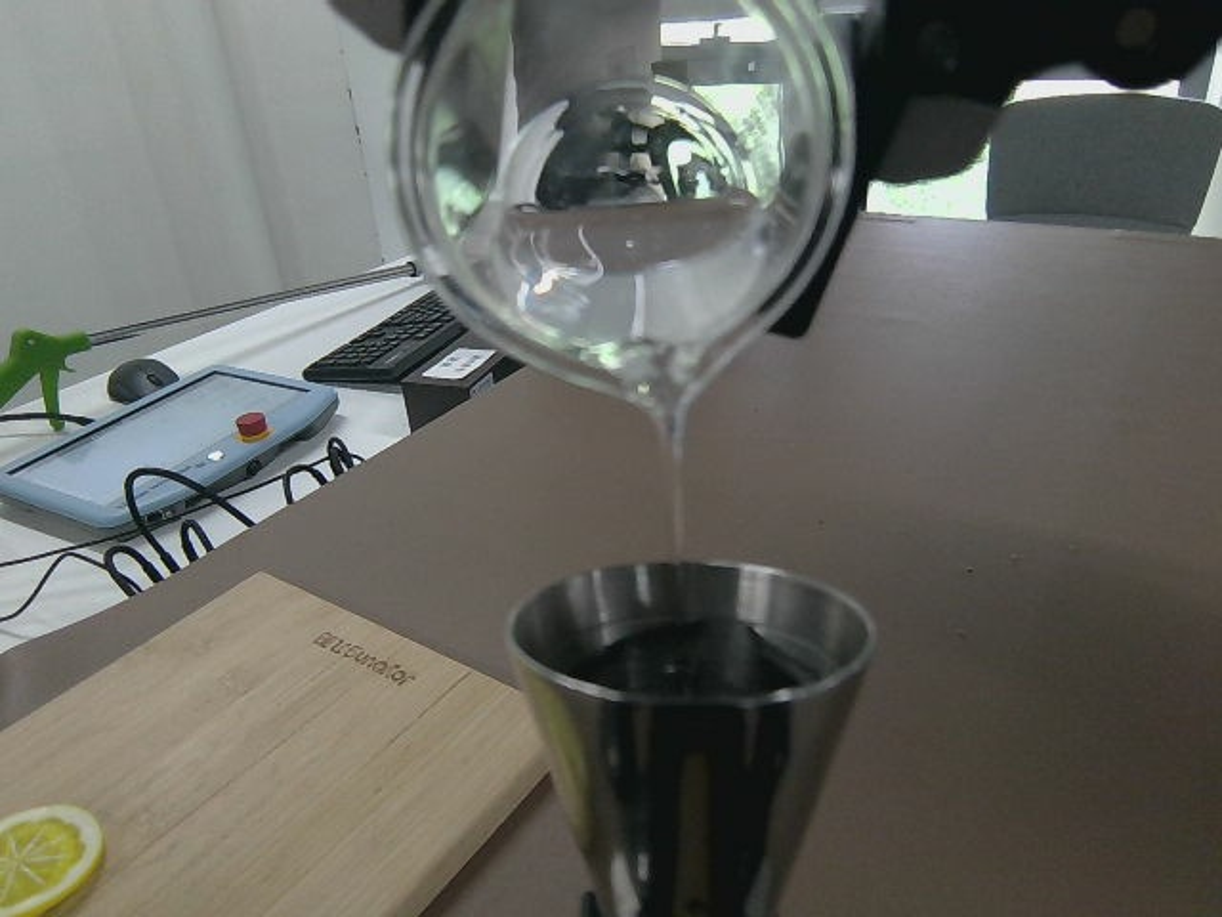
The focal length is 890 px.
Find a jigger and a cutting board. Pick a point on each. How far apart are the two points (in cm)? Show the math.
Jigger: pixel (718, 772), depth ≈ 9.8 cm
Cutting board: pixel (281, 759), depth ≈ 40.3 cm
Offset across the image ≈ 19.1 cm
Depth offset = 40.3 - 9.8 = 30.5 cm
Distance = sqrt(offset across the image^2 + depth offset^2) = sqrt(19.1^2 + 30.5^2) = 36.0 cm
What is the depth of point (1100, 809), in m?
0.37
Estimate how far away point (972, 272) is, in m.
0.99
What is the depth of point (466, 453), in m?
0.69
